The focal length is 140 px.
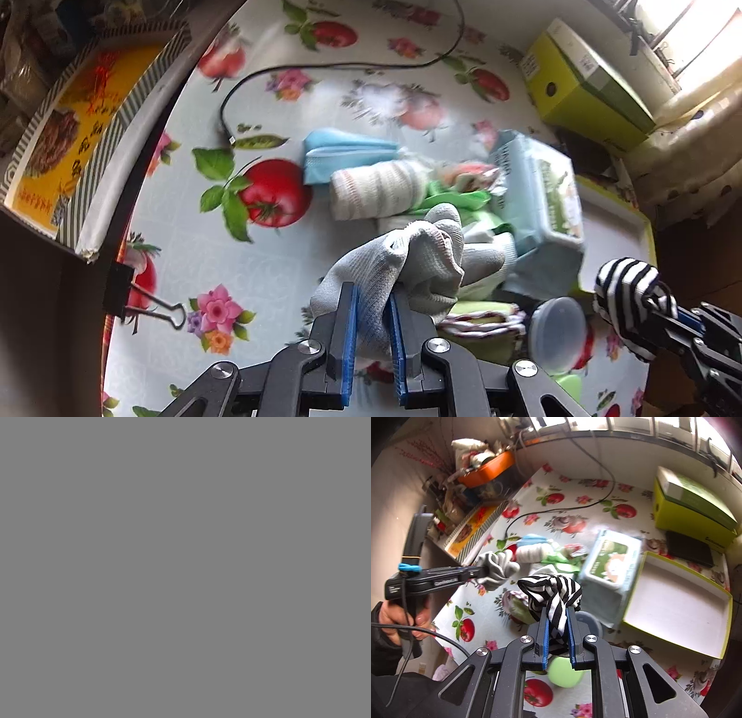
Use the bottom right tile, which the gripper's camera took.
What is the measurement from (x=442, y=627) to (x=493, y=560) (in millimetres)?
354

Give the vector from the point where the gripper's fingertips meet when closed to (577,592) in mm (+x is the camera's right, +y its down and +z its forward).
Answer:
(19, -20, 3)

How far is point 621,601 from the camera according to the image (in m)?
0.204

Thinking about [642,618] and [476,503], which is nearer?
[642,618]

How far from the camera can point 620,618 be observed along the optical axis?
8.32 inches

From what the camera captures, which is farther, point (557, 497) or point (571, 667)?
point (557, 497)

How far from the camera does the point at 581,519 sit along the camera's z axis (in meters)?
0.378

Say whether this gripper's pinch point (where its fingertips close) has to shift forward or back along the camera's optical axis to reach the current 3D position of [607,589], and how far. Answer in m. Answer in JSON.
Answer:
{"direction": "forward", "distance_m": 0.082}

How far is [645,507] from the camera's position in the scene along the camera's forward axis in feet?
1.123

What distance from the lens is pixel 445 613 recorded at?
0.343 metres

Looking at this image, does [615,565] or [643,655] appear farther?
[615,565]

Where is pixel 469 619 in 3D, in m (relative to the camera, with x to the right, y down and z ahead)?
(-0.239, 0.125, 0.329)

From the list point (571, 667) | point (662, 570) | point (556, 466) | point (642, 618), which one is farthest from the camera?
point (556, 466)

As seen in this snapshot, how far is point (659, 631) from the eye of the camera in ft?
0.659

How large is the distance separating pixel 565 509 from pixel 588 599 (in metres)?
0.302

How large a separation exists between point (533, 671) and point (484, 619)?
178 millimetres

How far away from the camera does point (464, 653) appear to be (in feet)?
0.934

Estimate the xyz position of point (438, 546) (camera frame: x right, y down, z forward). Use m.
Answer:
(-0.710, -0.168, 0.636)

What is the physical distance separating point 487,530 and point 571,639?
0.543m

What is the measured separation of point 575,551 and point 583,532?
0.104 m

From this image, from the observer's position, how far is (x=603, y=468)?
1.258 ft

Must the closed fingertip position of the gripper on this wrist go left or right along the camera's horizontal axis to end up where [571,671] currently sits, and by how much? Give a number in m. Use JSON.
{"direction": "right", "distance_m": 0.021}

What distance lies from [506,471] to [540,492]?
22.4cm

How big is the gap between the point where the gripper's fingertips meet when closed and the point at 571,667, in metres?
0.108

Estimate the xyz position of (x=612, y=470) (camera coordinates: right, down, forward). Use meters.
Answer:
(0.197, -0.365, 0.374)

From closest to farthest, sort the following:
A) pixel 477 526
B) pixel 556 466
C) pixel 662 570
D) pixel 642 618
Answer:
pixel 642 618 → pixel 662 570 → pixel 556 466 → pixel 477 526

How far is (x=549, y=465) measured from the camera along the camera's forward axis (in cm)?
46.7
